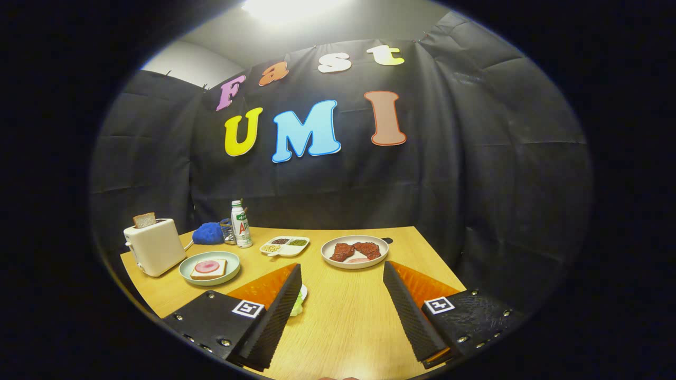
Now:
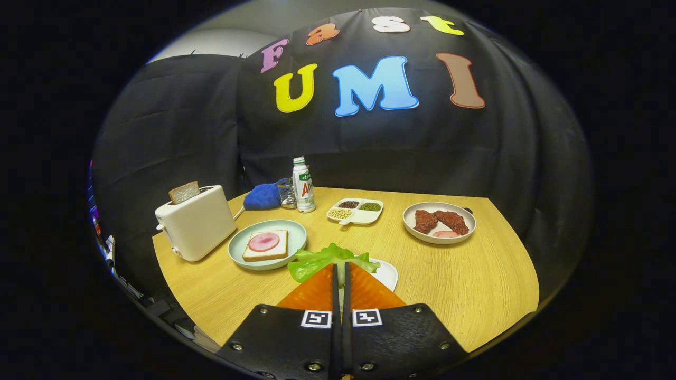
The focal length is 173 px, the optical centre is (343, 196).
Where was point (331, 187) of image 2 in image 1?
[269, 227]
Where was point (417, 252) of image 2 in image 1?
[330, 276]
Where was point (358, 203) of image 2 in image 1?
[288, 240]
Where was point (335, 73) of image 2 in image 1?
[275, 118]
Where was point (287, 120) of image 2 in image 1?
[233, 163]
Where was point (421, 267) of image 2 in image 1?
[331, 288]
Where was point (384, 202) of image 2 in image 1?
[311, 238]
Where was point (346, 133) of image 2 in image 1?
[280, 178]
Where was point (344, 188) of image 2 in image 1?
[280, 228]
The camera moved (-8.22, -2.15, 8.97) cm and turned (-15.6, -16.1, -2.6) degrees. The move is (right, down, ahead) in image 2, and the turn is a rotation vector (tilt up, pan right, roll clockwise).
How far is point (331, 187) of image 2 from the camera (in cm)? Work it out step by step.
Same point in image 1: (269, 227)
Lens distortion: too large to triangulate
Depth ≈ 81.9 cm
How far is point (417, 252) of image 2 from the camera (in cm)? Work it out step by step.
Same point in image 1: (330, 276)
Lens distortion: too large to triangulate
Depth ≈ 32.4 cm
